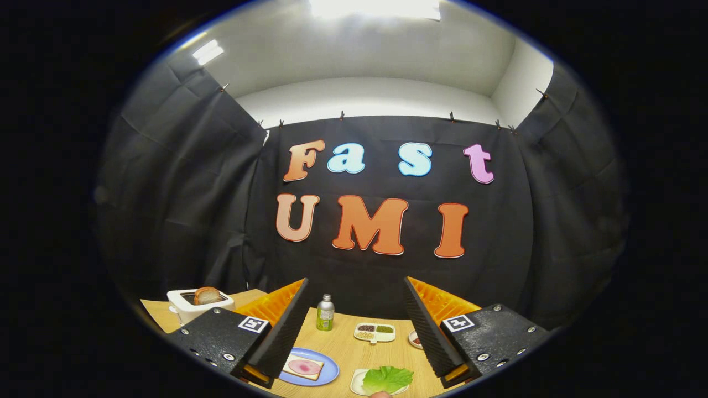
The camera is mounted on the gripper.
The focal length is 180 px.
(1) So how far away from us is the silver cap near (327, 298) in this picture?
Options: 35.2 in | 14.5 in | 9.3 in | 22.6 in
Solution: 22.6 in
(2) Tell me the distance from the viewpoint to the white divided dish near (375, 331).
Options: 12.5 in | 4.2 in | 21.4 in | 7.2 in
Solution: 21.4 in
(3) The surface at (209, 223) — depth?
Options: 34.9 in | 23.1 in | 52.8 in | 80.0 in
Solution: 34.9 in
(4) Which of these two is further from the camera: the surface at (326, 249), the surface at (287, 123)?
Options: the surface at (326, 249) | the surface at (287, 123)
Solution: the surface at (287, 123)
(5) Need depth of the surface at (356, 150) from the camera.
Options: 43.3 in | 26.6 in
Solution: 43.3 in
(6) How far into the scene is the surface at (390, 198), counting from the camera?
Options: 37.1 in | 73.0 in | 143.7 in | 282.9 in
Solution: 37.1 in
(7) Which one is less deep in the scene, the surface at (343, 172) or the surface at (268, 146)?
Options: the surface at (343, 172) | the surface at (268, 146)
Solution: the surface at (343, 172)
